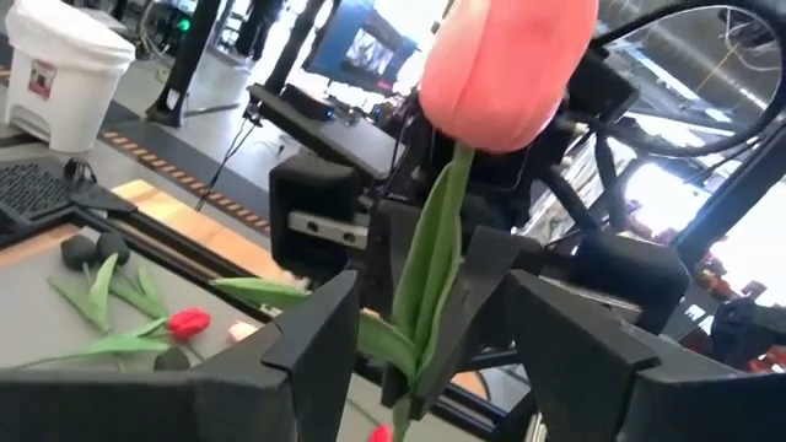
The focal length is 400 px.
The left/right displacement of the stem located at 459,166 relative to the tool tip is 11 mm to the right.
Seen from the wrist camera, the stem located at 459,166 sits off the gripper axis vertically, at 28 mm up.
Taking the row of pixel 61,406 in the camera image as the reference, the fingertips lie above it.
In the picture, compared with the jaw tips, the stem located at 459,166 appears higher.
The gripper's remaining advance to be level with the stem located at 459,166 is 37 mm.
